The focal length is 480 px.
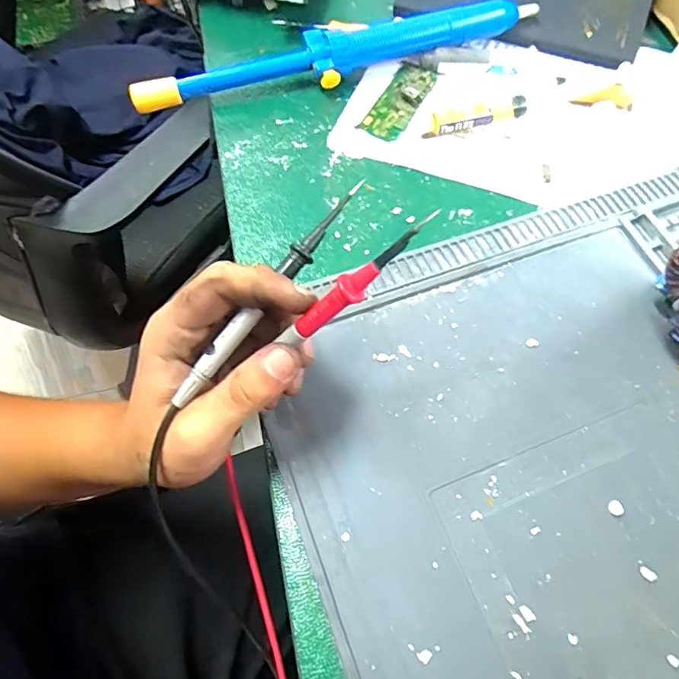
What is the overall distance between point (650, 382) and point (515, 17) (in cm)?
31.7

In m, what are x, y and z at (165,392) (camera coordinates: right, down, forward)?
(-0.077, 0.023, 0.215)

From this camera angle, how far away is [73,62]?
73.6 cm

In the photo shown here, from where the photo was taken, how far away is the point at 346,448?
10.07 inches

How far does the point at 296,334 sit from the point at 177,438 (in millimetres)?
67

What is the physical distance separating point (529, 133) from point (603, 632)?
317 millimetres

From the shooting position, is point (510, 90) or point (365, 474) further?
point (510, 90)

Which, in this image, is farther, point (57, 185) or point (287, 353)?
point (57, 185)

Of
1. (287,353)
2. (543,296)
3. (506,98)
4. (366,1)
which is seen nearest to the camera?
(287,353)

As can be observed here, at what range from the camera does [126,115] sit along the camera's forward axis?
2.345 ft

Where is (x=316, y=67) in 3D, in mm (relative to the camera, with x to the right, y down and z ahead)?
(-17, -209, 365)

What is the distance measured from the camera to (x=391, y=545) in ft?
0.778

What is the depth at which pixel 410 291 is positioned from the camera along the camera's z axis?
0.978 feet

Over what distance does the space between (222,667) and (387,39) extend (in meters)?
0.520

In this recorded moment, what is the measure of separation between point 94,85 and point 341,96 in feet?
1.796

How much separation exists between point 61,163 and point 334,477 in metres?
0.633

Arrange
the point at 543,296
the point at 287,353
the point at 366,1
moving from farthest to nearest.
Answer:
the point at 366,1, the point at 543,296, the point at 287,353

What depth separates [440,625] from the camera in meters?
0.224

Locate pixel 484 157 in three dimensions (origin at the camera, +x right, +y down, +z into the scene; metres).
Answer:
(0.106, -0.134, 0.350)

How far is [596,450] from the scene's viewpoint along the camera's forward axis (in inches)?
10.27

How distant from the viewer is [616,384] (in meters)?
0.278

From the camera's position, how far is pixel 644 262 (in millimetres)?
313

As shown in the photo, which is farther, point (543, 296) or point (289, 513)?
point (543, 296)
